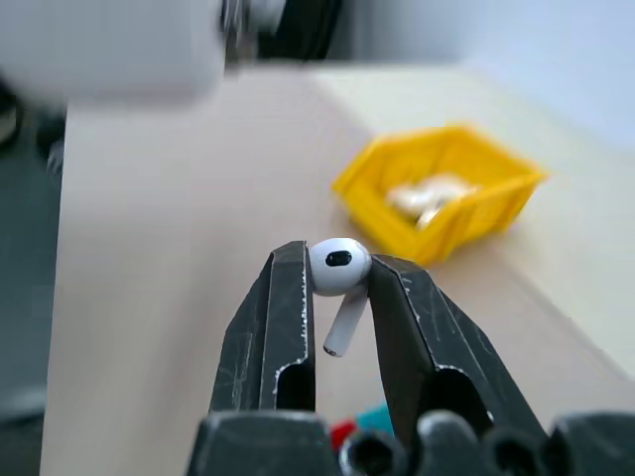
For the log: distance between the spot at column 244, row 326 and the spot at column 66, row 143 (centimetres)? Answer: The distance is about 49.9 centimetres.
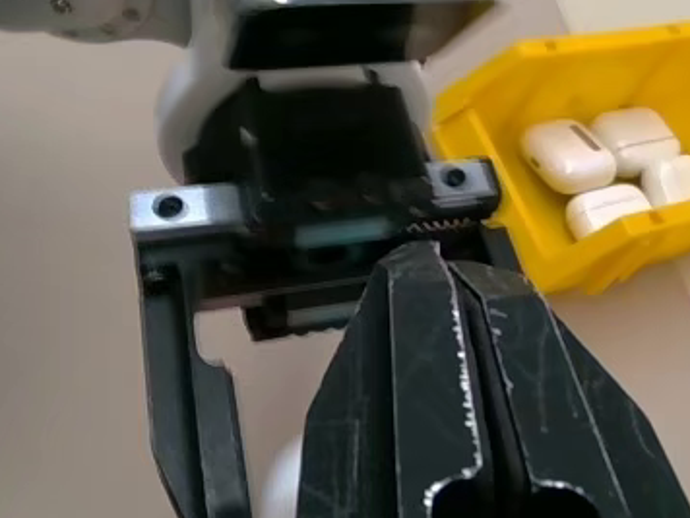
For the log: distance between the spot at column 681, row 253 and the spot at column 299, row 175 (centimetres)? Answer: The distance is about 32.3 centimetres.
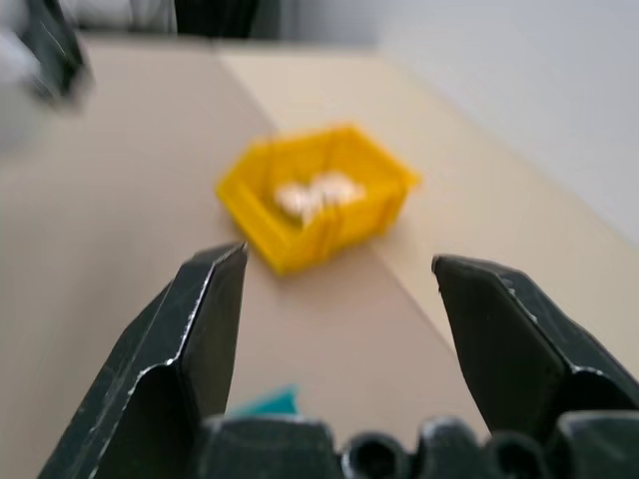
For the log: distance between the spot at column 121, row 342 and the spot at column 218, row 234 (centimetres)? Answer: The distance is about 33.4 centimetres.
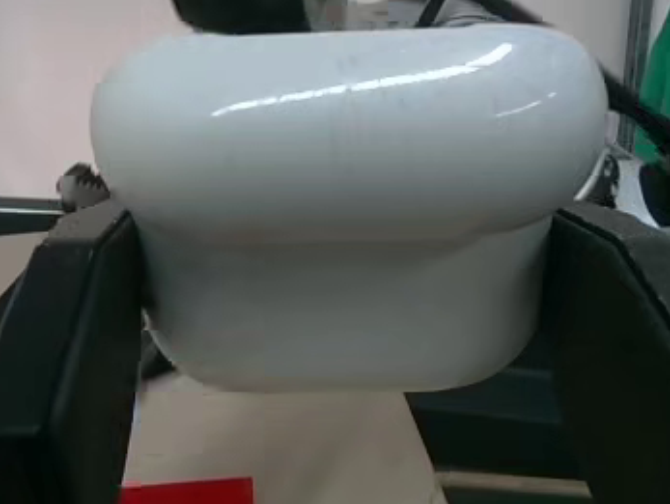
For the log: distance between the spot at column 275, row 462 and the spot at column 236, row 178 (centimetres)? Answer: The distance is about 32.4 centimetres.
